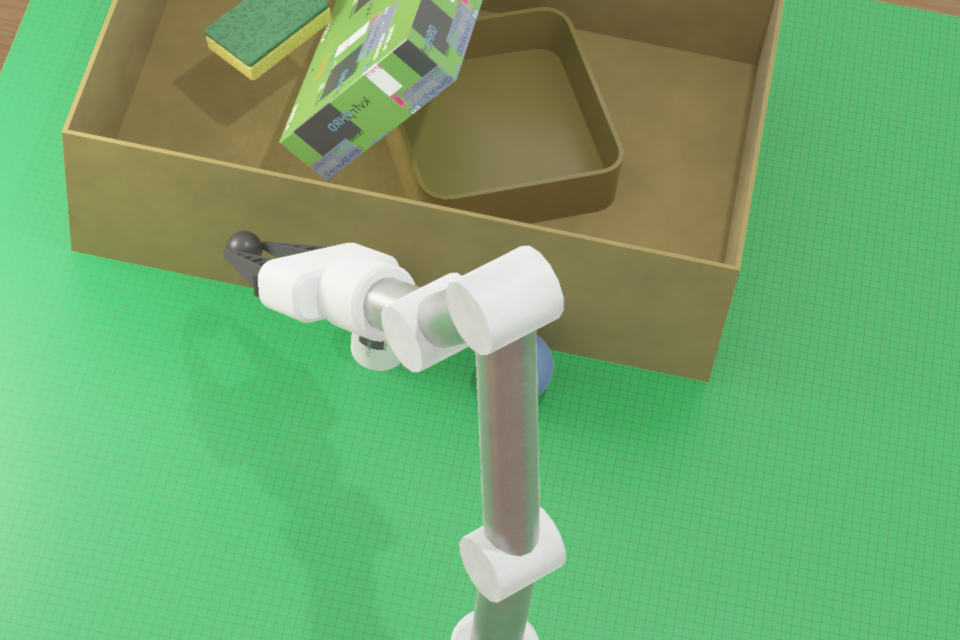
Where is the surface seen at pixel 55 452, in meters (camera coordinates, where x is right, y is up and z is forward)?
(-0.371, -0.116, 2.169)

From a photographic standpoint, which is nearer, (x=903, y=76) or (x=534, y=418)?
(x=534, y=418)

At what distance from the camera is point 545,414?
223.5 centimetres

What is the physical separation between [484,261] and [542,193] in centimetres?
15.9

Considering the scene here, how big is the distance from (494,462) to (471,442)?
37.9cm

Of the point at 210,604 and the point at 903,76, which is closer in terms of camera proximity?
the point at 210,604

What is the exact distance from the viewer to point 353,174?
2.376 metres

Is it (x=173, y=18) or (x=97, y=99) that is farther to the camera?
(x=173, y=18)

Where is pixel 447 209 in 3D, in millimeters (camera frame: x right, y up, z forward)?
(-28, 95, 2146)

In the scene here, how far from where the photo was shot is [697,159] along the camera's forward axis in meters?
2.423

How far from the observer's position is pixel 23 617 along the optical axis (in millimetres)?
2071

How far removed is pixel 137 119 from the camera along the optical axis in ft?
7.853

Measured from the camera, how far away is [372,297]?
6.398 ft

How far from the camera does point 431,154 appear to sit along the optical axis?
7.856 feet

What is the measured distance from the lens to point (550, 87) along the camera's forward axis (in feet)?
8.063

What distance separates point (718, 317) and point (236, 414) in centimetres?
43.6

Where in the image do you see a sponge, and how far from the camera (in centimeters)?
[265,32], 231.6 centimeters

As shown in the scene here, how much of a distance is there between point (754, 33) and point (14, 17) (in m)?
1.293
